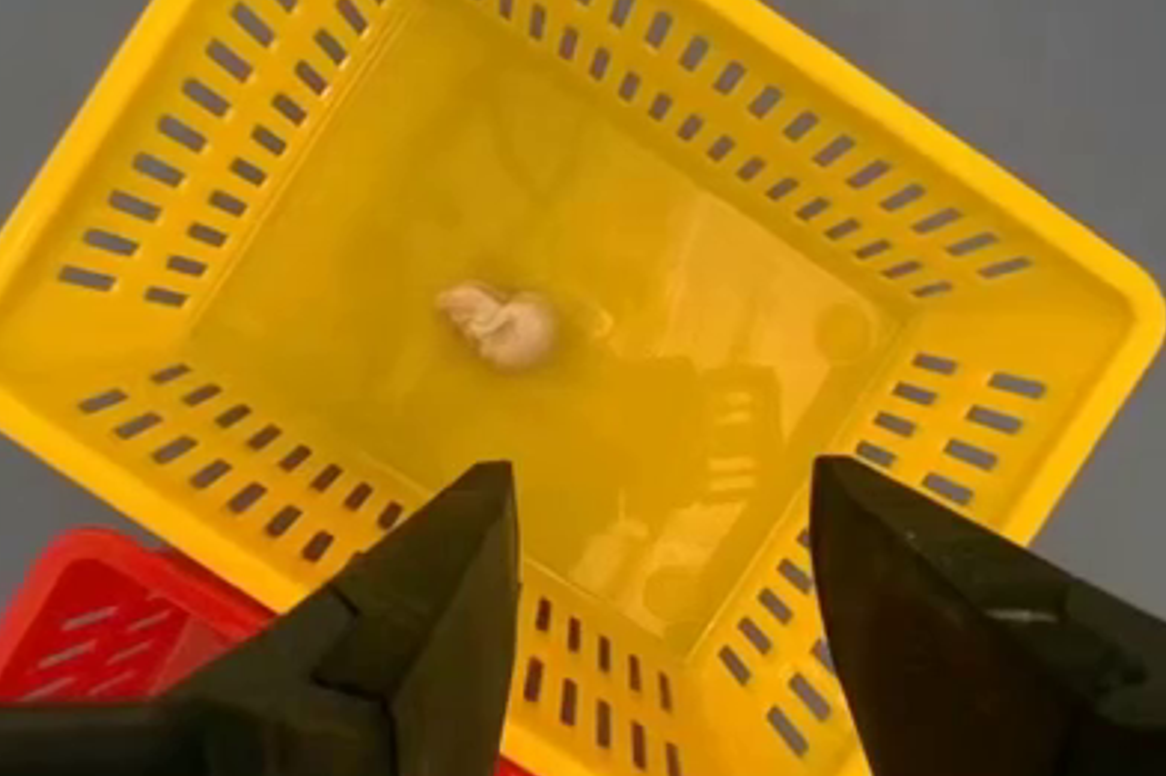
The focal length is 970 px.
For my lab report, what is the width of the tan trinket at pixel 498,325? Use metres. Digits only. 0.015
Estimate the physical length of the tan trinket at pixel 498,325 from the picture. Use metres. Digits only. 0.021
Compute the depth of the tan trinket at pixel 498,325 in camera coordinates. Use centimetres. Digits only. 18.6
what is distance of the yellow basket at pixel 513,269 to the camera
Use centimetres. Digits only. 19.8
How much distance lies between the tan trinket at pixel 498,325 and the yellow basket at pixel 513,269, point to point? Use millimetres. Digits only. 17
